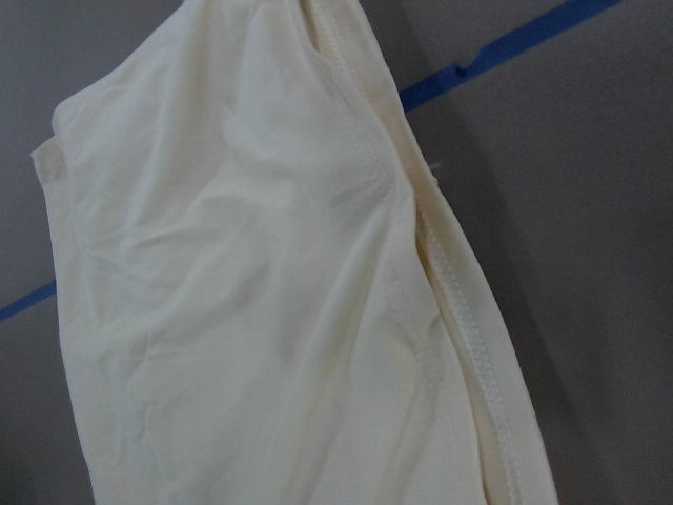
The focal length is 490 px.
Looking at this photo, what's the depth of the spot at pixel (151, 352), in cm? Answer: About 29.2 centimetres.
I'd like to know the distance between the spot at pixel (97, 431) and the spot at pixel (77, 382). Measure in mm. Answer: About 37 millimetres.
